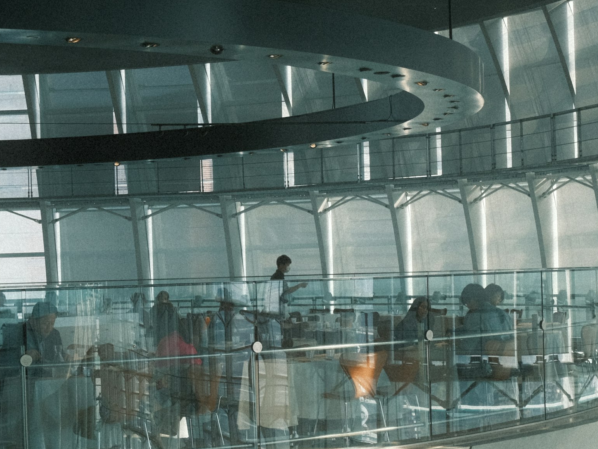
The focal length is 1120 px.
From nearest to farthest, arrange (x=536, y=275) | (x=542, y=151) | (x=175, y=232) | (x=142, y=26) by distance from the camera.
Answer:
1. (x=142, y=26)
2. (x=536, y=275)
3. (x=542, y=151)
4. (x=175, y=232)

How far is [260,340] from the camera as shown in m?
8.73

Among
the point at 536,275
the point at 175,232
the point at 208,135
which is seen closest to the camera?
the point at 536,275

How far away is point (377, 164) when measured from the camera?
22.9 m

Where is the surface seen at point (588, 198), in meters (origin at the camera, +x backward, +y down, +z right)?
(-20.54, -0.47, 5.36)

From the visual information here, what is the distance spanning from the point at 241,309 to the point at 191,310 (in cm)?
115

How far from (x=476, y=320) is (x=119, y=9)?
355 cm

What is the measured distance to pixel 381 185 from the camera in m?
22.6

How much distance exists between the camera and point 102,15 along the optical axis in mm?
8146

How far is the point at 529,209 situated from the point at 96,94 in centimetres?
964

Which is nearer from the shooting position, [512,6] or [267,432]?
[267,432]

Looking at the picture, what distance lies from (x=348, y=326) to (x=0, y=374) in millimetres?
3229

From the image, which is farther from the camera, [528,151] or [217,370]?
[528,151]

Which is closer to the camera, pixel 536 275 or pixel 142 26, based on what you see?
pixel 142 26

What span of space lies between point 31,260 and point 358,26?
17661 millimetres

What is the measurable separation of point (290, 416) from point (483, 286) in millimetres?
4106

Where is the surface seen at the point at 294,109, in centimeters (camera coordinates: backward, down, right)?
(-2434, -248, -8)

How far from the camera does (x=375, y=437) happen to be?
7.40m

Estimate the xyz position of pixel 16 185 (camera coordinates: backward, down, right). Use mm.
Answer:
(-24881, -837, -6228)

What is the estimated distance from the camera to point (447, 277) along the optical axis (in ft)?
35.5

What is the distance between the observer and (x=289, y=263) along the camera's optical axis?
43.4 ft

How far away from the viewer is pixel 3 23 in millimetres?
7955

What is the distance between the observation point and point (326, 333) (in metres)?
8.56
